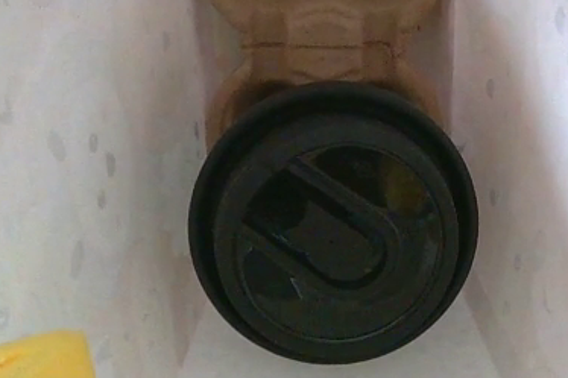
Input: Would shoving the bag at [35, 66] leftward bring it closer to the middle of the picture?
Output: No.
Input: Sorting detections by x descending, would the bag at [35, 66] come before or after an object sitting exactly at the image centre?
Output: After.
